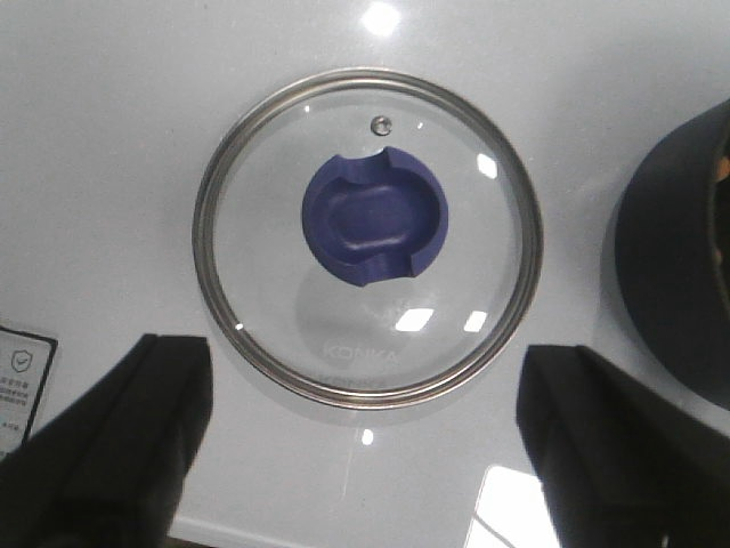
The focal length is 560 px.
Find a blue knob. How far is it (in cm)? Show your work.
Location: (373, 211)
Opposite edges: (304, 228), (446, 205)
Apparent size = √((446 − 304)² + (228 − 205)²) = 144 px
Actual size ≈ 5.9 cm
Depth = focal length × actual size / apparent size = 560 × 5.9 / 144 = 22.9 cm
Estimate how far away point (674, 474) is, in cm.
7.2
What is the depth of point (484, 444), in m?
0.276
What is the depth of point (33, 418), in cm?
26.6
